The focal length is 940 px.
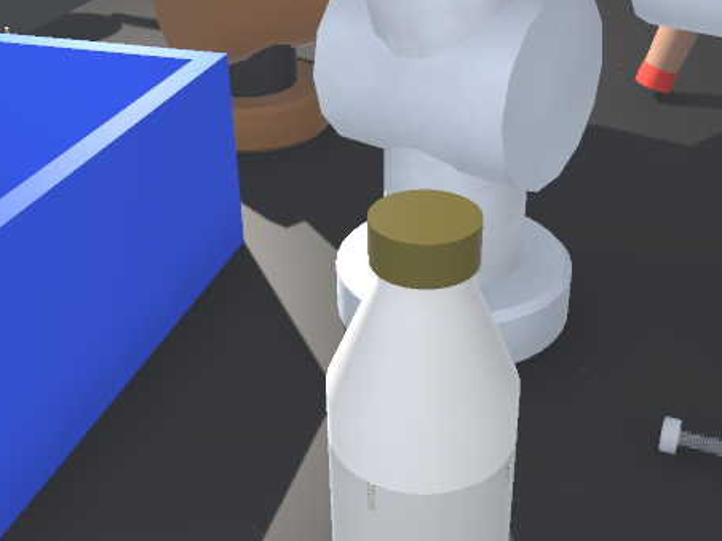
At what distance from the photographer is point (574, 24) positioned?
1.346 feet

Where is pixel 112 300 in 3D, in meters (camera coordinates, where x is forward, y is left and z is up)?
(0.441, 0.115, -0.014)

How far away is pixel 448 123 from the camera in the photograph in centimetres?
40.4

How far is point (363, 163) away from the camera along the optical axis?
67.4 cm

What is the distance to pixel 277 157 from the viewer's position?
685mm

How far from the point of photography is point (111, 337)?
444 millimetres

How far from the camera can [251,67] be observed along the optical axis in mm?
681

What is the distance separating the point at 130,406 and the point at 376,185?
256 mm

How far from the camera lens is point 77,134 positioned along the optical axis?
0.56 metres

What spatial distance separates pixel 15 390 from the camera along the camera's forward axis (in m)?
0.38

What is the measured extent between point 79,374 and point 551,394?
8.57 inches

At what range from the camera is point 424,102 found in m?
0.41

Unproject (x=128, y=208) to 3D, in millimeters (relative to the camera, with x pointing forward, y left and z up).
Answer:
(442, 108, 29)

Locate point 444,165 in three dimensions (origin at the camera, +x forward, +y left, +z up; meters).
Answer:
(0.432, -0.039, 0.049)
